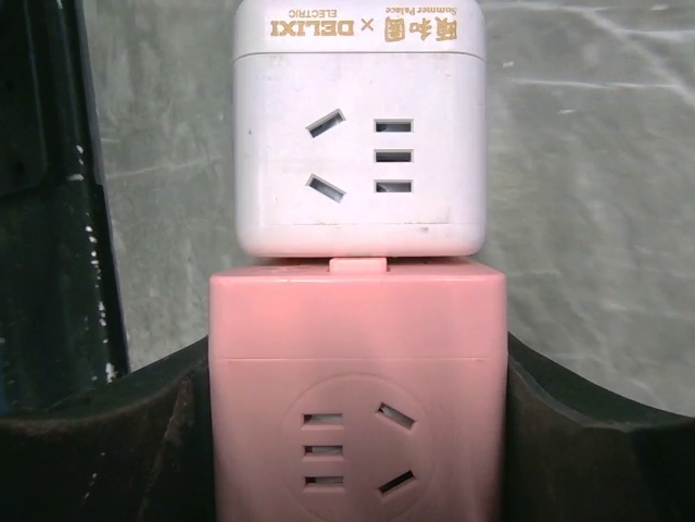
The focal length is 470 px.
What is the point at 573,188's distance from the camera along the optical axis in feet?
0.561

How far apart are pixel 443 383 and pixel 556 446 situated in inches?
1.15

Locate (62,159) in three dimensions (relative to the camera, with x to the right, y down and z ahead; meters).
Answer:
(-0.133, -0.048, 0.231)

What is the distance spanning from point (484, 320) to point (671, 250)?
0.116 metres

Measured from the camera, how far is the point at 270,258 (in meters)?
0.106

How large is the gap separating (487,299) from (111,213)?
0.195 metres

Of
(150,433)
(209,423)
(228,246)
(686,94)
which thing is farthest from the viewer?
(228,246)

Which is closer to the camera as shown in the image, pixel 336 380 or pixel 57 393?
pixel 336 380

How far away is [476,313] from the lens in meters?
0.090

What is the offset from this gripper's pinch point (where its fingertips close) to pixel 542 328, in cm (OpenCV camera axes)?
(6.7, 0.8, 2.3)

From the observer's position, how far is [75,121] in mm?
231

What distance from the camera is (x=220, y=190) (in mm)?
211

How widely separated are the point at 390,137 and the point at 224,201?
128 mm

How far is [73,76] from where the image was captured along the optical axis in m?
0.232

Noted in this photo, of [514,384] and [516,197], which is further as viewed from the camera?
[516,197]

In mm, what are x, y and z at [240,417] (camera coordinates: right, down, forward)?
(-21, 31, 95)

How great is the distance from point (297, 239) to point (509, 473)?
0.206 feet

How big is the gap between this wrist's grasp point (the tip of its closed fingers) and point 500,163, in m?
0.082

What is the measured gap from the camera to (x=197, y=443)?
0.090 m

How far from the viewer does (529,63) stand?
0.177 meters

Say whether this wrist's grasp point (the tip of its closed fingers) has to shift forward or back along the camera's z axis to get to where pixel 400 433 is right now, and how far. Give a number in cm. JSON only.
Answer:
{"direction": "back", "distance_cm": 5.7}

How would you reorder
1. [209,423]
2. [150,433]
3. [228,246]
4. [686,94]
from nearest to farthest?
[150,433]
[209,423]
[686,94]
[228,246]

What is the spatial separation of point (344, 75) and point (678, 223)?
0.138 m

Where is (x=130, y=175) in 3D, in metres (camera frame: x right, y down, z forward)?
(-0.099, -0.039, 0.224)

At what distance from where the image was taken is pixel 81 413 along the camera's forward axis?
0.069 meters

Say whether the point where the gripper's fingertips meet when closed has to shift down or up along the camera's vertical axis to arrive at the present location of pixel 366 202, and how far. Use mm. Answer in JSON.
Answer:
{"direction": "up", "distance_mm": 30}

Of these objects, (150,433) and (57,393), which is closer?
(150,433)
